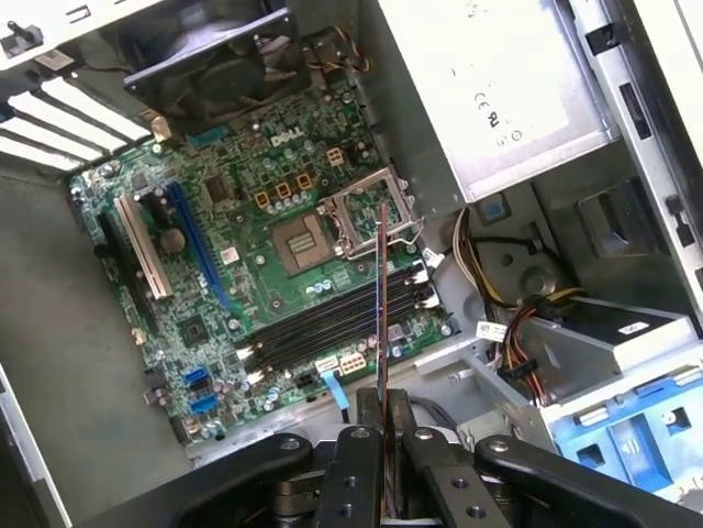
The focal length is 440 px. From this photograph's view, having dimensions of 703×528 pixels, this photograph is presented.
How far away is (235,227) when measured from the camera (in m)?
0.353

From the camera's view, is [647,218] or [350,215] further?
[350,215]

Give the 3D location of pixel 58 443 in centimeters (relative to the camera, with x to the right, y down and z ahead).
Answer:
(-16.9, 10.1, 24.7)

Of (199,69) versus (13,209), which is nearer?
(199,69)

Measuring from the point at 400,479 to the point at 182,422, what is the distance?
0.969 ft

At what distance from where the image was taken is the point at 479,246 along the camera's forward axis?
1.180ft

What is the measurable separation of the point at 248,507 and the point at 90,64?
0.229 meters

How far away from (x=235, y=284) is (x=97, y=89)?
16.4cm

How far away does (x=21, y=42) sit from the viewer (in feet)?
0.637

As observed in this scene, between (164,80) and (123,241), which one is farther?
(123,241)

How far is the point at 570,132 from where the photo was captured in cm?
20.8

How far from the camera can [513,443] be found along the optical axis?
111mm

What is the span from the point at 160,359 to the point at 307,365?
120 millimetres

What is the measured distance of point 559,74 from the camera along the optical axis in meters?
0.207

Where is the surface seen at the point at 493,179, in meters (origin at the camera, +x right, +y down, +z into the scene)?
(0.068, -0.043, 0.209)

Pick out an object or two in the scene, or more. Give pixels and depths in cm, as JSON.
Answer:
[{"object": "power supply", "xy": [516, 76], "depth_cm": 20.7}]

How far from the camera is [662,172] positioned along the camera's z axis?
0.651ft

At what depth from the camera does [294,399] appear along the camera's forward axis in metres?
0.356
